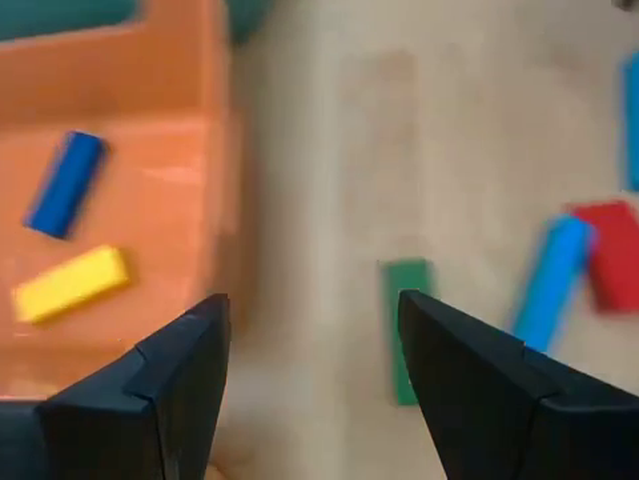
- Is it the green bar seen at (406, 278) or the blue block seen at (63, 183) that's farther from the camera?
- the blue block
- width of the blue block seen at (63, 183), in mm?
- roughly 27mm
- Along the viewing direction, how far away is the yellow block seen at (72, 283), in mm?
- roughly 262mm
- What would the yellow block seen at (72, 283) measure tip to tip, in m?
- roughly 0.076m
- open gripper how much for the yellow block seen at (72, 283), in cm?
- roughly 2.9cm
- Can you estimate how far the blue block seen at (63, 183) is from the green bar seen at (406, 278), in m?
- roughly 0.222m
